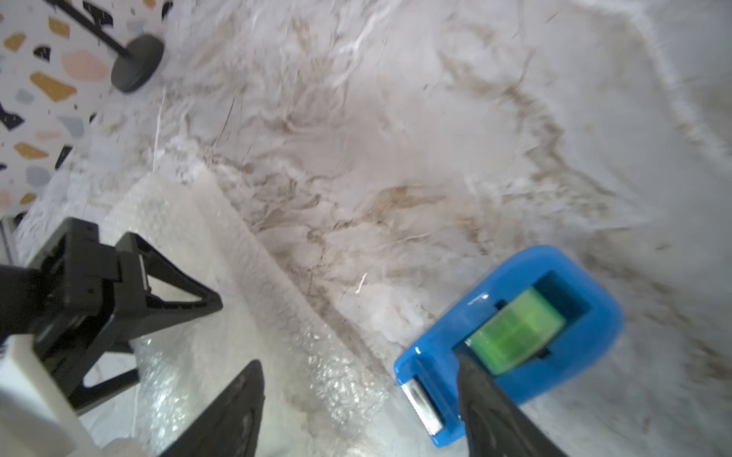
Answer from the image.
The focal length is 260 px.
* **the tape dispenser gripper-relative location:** 9.9 centimetres right, 1.2 centimetres up, 4.2 centimetres forward.
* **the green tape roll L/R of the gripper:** Right.
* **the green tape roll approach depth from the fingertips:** 2.4 centimetres.
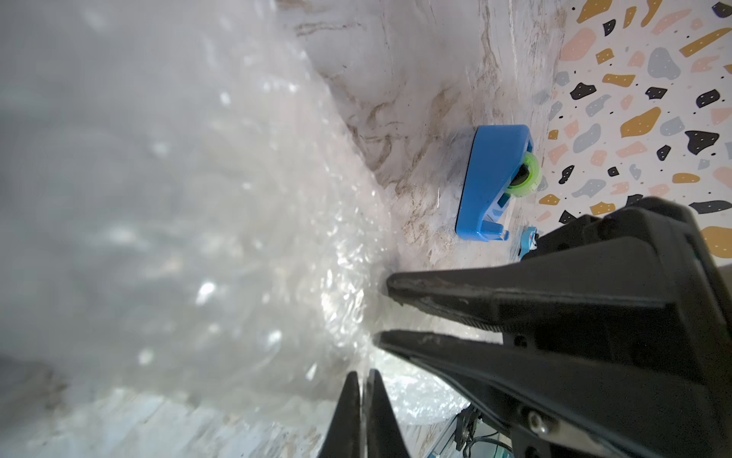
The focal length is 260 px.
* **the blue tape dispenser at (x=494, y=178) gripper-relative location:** 14.0 centimetres right, 1.9 centimetres up, 20.4 centimetres forward.
